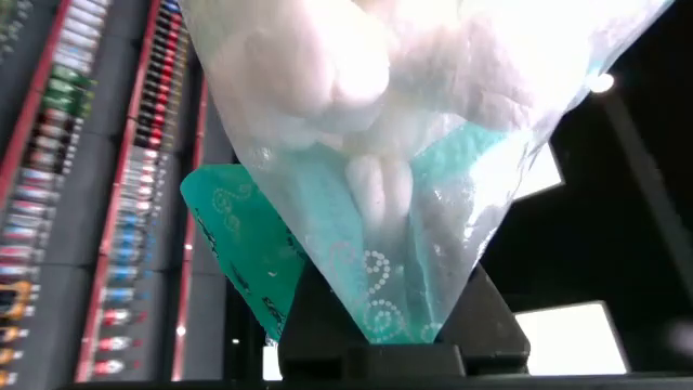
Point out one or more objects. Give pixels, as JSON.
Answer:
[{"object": "packet", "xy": [378, 163]}]

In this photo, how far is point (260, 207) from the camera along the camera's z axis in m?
0.093
